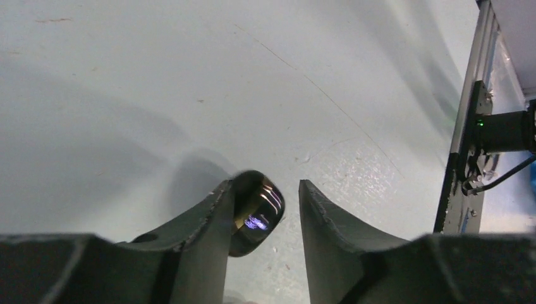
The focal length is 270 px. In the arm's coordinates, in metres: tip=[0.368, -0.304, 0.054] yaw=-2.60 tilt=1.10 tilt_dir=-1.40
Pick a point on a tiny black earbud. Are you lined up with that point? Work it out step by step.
Tiny black earbud: at (259, 202)
Going straight down, the gripper lands at: (245, 186)
Offset right in the picture ≈ 0.007 m
Offset up in the picture ≈ -0.009 m
Picture right, in the arm's axes = (cos(yaw), sin(yaw)) = (cos(-2.60), sin(-2.60)) = (-0.857, -0.516)
Picture up, in the arm's axes = (-sin(yaw), cos(yaw)) = (0.516, -0.857)
Move = offset right * picture right + offset up * picture up = 0.007 * (-0.857, -0.516) + (-0.009) * (0.516, -0.857) = (-0.011, 0.004) m
Goal = tip + move = (0.368, -0.304) + (-0.011, 0.004) = (0.357, -0.300) m
Length of the move = sqrt((-0.011)^2 + 0.004^2) = 0.012 m
Lined up (within 0.02 m)? 0.012 < 0.02, so yes
